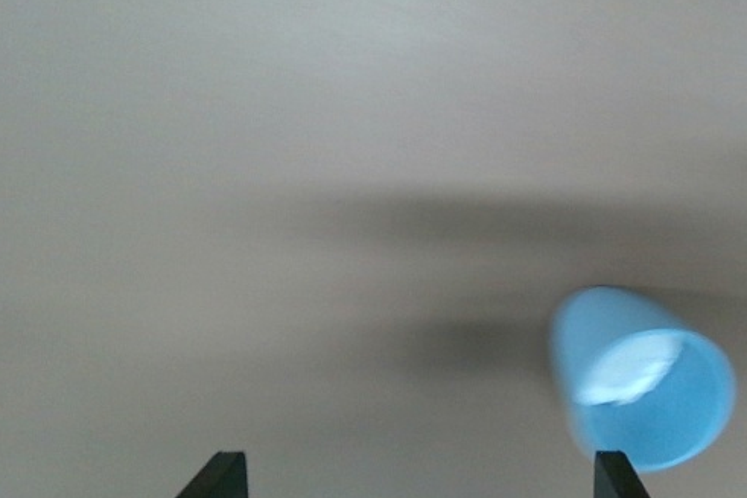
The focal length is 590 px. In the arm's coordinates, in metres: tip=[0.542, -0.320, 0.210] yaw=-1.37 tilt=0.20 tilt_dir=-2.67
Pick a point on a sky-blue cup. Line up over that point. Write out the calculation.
Sky-blue cup: pixel (645, 386)
Spot straight below the gripper: (424, 246)
Error right in the image ≈ 0.128 m
Error up in the image ≈ -0.075 m
Image right, in the arm's axes = (cos(yaw), sin(yaw)) = (cos(-1.37), sin(-1.37)) = (0.199, -0.980)
Image up, in the arm's axes = (-sin(yaw), cos(yaw)) = (0.980, 0.199)
Move = error right * image right + error up * image up = 0.128 * (0.199, -0.980) + (-0.075) * (0.980, 0.199) = (-0.048, -0.140) m
New position = tip + move = (0.542, -0.320) + (-0.048, -0.140) = (0.494, -0.460) m
Length of the move = sqrt((-0.048)^2 + (-0.140)^2) = 0.148 m
Lined up before moving (within 0.02 m)? 0.148 >= 0.02, so no
